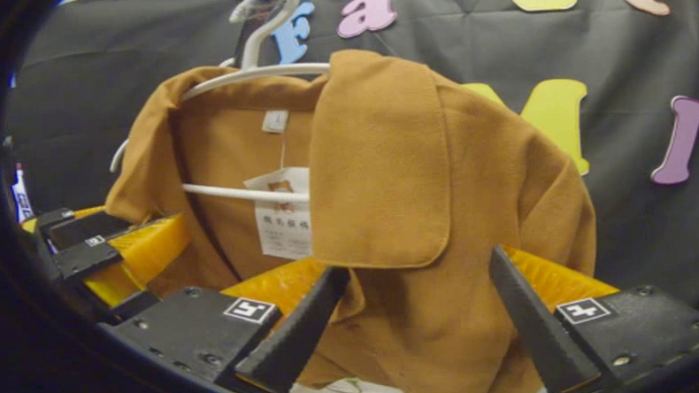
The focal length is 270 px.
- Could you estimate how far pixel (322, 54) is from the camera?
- 75.3 centimeters.
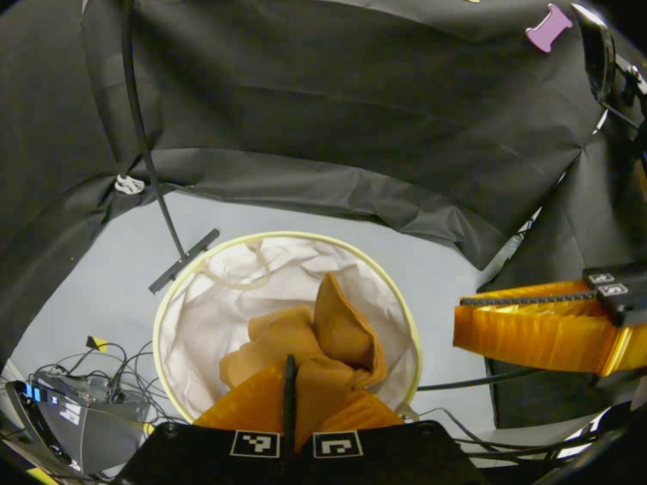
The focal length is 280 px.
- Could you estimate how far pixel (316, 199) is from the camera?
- 95.5 centimeters.
